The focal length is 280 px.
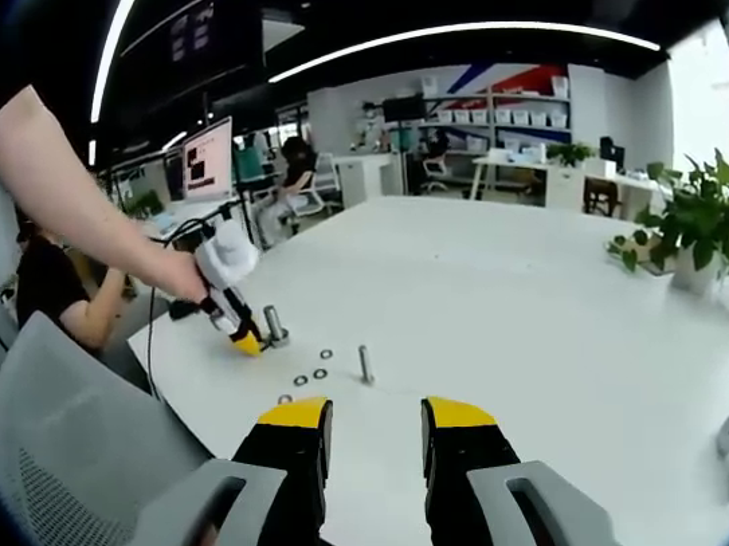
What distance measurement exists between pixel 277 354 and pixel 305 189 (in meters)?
2.307

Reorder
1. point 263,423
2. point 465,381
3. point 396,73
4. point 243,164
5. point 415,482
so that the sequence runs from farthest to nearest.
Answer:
point 396,73 → point 243,164 → point 465,381 → point 415,482 → point 263,423

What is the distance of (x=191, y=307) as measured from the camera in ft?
1.795

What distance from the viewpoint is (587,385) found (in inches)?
10.26

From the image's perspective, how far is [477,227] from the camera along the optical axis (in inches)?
32.26

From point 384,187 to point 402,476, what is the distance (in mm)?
4068

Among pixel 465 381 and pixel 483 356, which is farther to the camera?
pixel 483 356

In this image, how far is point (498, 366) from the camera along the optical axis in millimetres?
332

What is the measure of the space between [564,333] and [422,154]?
4496 mm

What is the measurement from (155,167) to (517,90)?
6.988 metres

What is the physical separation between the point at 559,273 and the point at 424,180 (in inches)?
164.39

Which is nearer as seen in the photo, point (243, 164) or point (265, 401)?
point (265, 401)

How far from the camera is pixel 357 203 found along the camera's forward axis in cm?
360.9

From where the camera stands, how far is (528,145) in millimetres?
3990

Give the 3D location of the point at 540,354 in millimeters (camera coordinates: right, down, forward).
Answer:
(247, 115, 331)

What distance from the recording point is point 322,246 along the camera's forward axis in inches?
31.92

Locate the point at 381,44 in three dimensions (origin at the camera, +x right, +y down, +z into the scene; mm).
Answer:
(321, -4361, 4105)

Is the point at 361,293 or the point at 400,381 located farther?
the point at 361,293

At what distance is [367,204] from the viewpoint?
120.8 cm

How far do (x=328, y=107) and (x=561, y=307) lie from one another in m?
6.348

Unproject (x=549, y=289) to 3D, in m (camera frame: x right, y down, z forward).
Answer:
(0.363, 0.031, 0.470)

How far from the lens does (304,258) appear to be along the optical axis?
746 millimetres

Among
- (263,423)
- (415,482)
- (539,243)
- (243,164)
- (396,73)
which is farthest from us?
(396,73)
